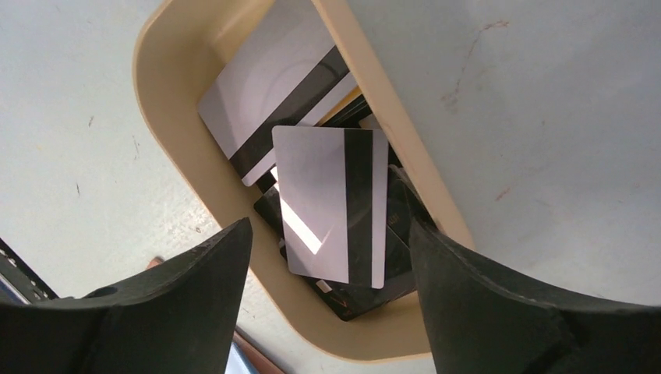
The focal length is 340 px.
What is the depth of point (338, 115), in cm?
14.7
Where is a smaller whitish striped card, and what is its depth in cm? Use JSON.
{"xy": [331, 160], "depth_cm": 15.4}
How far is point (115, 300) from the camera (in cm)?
6.3
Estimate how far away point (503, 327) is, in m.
0.068
